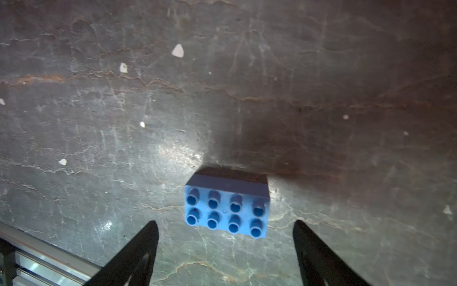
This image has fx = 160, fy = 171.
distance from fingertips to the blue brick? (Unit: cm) 2.4 cm in a straight line.
